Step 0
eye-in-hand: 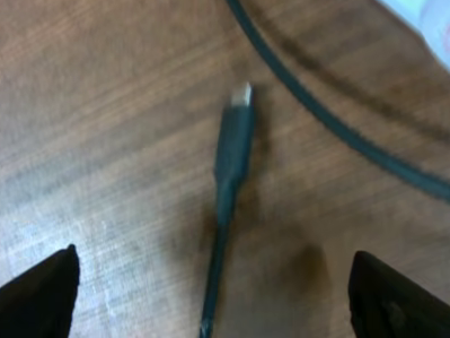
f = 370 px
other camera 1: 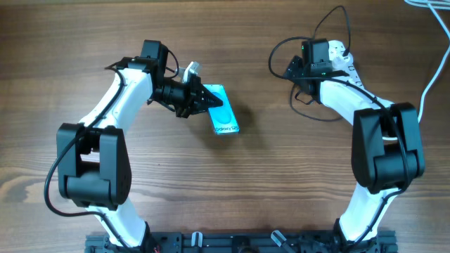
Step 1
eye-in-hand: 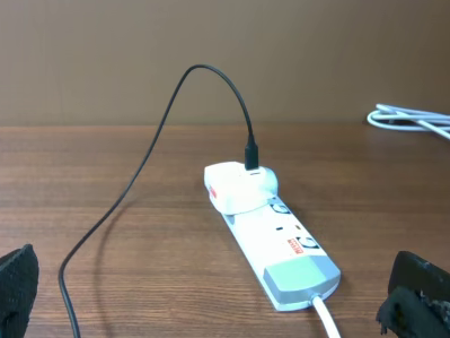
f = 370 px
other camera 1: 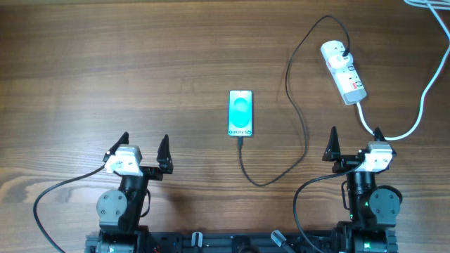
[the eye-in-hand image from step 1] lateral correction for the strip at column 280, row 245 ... Right
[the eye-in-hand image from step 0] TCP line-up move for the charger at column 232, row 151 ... 0.6cm to the right and 1.8cm up
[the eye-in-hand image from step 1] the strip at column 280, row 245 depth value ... 32.8cm
